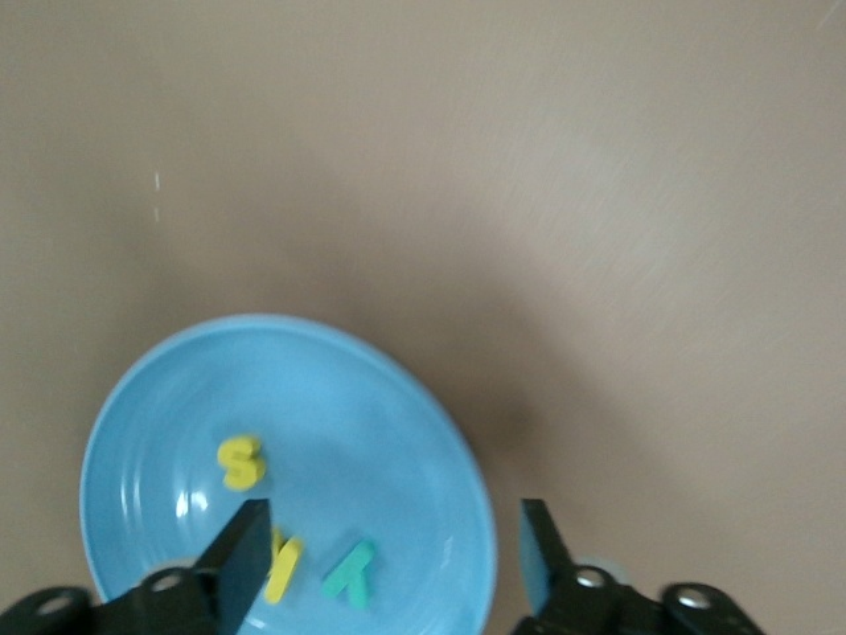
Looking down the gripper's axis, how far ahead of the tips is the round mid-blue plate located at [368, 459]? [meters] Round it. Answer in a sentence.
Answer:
Looking down the gripper's axis, the fingertips are behind the round mid-blue plate located at [368, 459] by 0.07 m.
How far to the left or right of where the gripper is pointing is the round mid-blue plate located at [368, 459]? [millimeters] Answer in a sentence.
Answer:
The side-to-side move that centers the gripper on the round mid-blue plate located at [368, 459] is 17 mm left.
